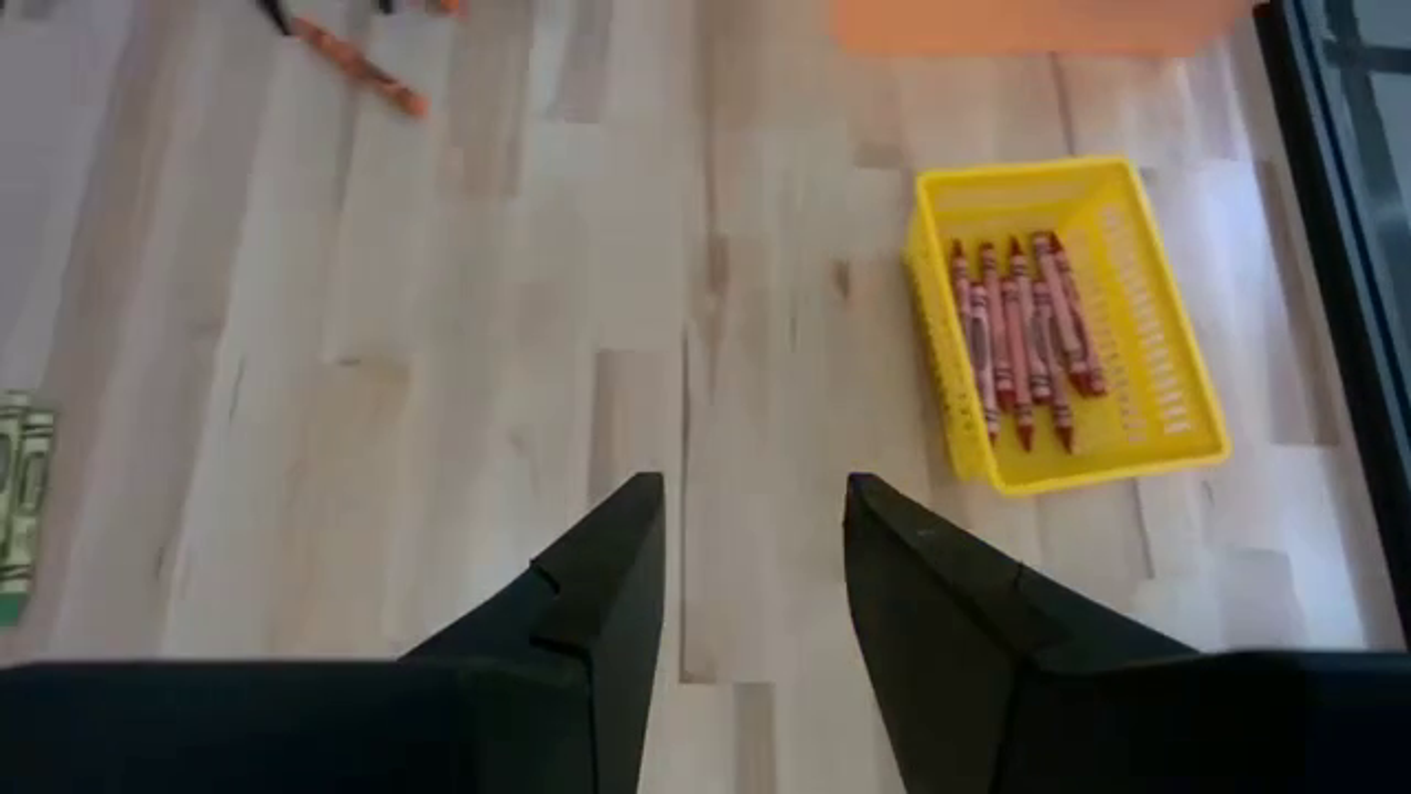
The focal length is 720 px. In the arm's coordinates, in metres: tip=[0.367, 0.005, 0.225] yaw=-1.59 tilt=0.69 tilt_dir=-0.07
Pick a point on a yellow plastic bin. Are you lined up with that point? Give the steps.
Yellow plastic bin: at (1068, 331)
Where the gripper would land if it went straight down: (702, 596)
Gap right in the image ≈ 0.187 m
Gap up in the image ≈ 0.133 m
Image right, in the arm's axes = (cos(yaw), sin(yaw)) = (cos(-1.59), sin(-1.59)) = (-0.019, -1.000)
Image up, in the arm's axes = (-sin(yaw), cos(yaw)) = (1.000, -0.019)
Move = gap right * image right + gap up * image up = 0.187 * (-0.019, -1.000) + 0.133 * (1.000, -0.019) = (0.129, -0.190) m
New position = tip + move = (0.367, 0.005) + (0.129, -0.190) = (0.496, -0.185) m
Length of the move = sqrt(0.129^2 + (-0.190)^2) = 0.230 m
Lined up (within 0.02 m)? 0.230 >= 0.02, so no
